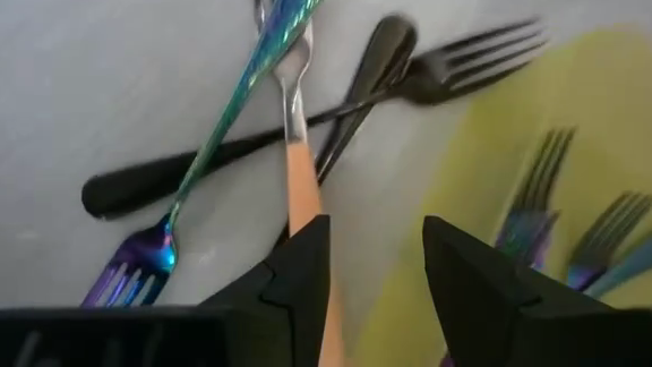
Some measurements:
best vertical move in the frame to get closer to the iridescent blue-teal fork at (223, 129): up
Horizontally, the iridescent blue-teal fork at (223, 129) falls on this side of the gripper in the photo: left
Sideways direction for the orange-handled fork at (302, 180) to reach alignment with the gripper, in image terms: right.
